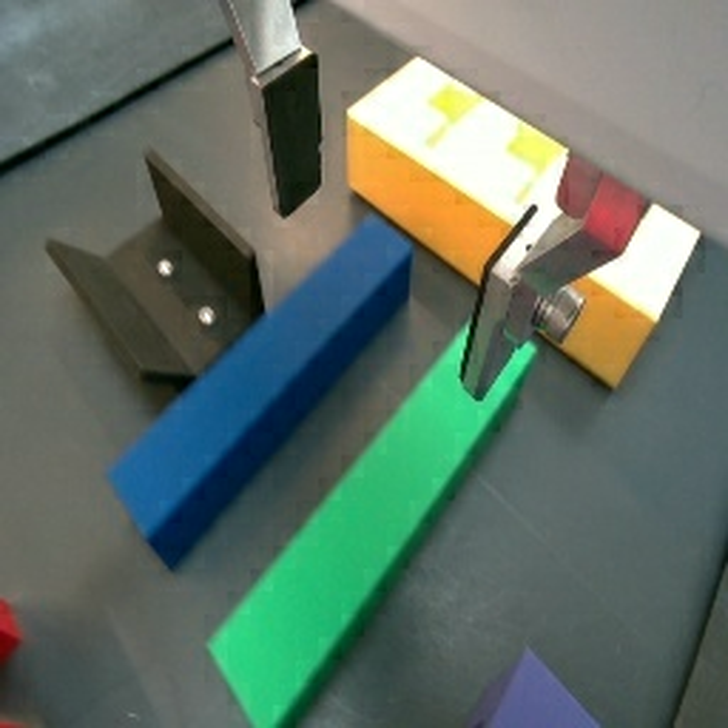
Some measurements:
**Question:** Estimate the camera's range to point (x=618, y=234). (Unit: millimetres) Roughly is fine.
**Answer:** Roughly 89mm

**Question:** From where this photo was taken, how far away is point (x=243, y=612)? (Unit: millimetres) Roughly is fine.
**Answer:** Roughly 188mm

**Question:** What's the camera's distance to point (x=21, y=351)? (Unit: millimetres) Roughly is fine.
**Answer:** Roughly 298mm

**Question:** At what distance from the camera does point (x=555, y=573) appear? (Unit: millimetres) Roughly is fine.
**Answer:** Roughly 231mm

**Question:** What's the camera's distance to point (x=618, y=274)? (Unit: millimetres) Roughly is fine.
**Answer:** Roughly 253mm

